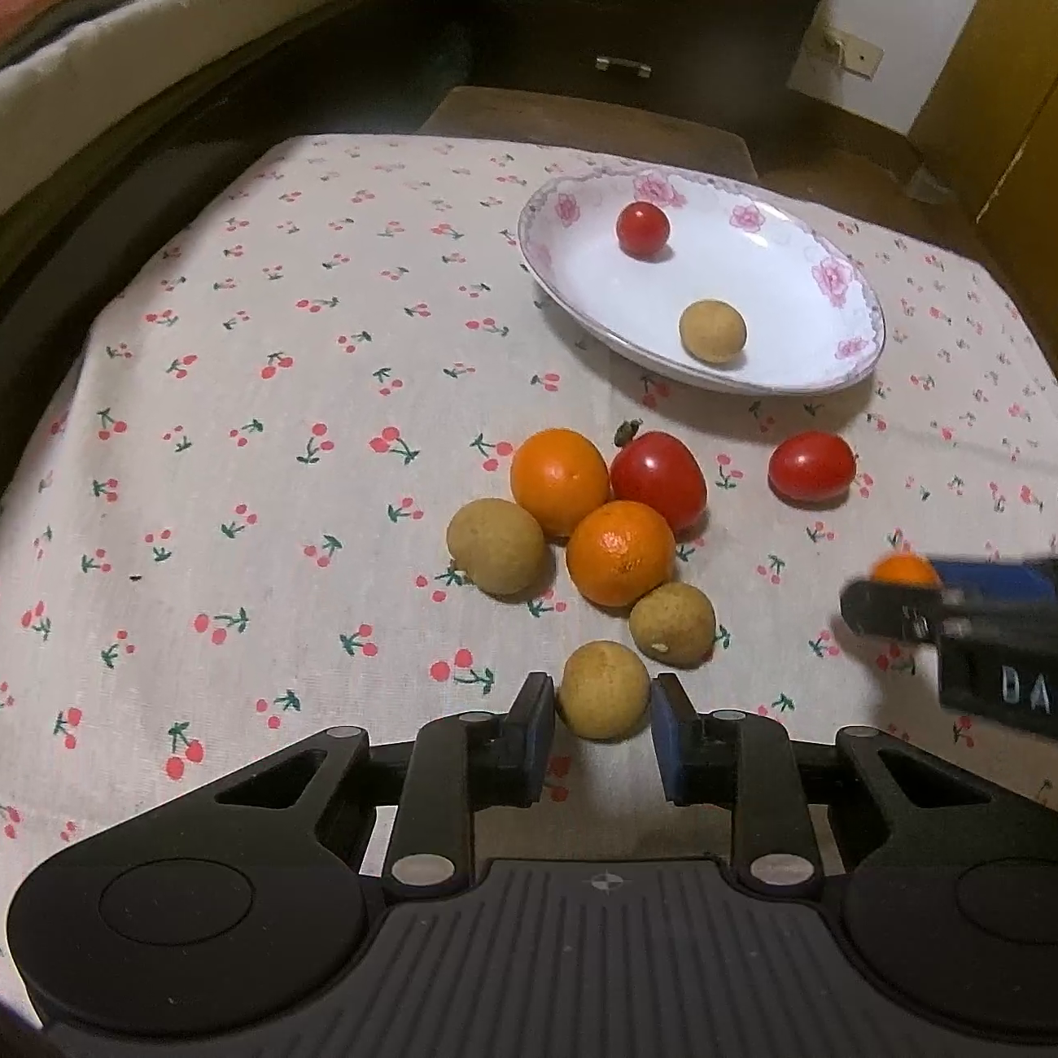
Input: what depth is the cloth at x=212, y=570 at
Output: Approx. 6.9 in.
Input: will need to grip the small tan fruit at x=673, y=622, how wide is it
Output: Approx. 1.1 in.
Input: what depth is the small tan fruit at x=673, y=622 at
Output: Approx. 7.2 in.
